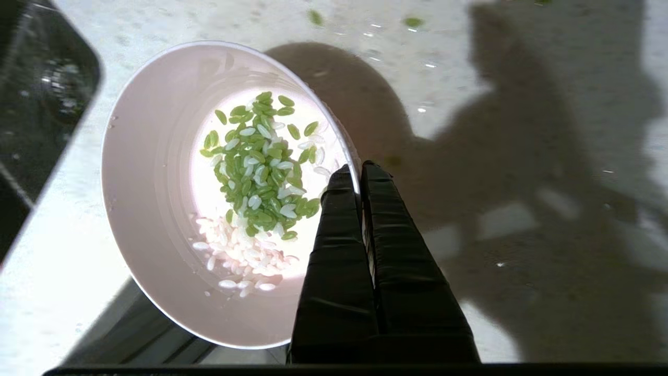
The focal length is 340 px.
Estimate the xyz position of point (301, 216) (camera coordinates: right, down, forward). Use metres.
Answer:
(-0.018, 0.012, 0.176)

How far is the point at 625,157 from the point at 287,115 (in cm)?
15.4

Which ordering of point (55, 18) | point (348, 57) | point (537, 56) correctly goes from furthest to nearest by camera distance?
1. point (55, 18)
2. point (348, 57)
3. point (537, 56)

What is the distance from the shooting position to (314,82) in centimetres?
17.4

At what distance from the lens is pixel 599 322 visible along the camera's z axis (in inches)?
6.10

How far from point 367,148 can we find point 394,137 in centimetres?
1.5

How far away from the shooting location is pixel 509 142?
0.497ft

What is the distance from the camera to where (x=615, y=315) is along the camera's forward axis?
152 mm

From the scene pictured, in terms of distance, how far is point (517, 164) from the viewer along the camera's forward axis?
0.153 m

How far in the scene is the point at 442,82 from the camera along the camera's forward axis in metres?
0.155

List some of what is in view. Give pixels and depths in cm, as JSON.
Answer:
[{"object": "bowl", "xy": [255, 173], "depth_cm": 17.7}]

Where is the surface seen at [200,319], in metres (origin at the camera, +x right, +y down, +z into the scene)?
(-0.066, 0.061, 0.162)

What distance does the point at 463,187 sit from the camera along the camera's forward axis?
162mm

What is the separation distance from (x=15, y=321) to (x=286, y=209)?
32.0cm

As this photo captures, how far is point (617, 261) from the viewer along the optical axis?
0.484 ft

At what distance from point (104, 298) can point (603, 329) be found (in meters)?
0.328

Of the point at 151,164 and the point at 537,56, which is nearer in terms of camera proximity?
the point at 537,56

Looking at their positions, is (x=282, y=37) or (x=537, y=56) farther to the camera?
(x=282, y=37)
